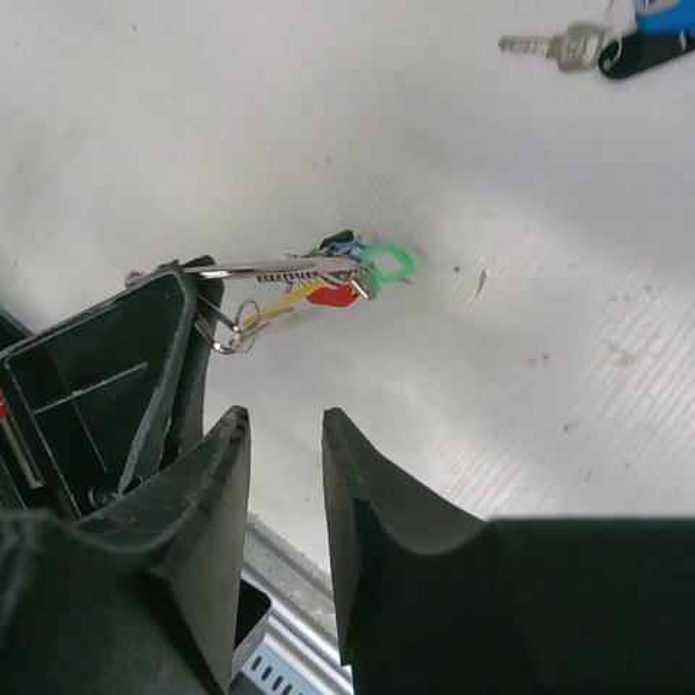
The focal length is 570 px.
Q1. If I nudge the blue-tagged key near (658, 20) horizontally to decrease its separation from the gripper, does it move left or right?
(1) right (2) left
A1. (2)

Q2. From the camera's view, which side of the silver key near (576, 47), left or right, is farther from the gripper?
(1) left (2) right
A2. (2)

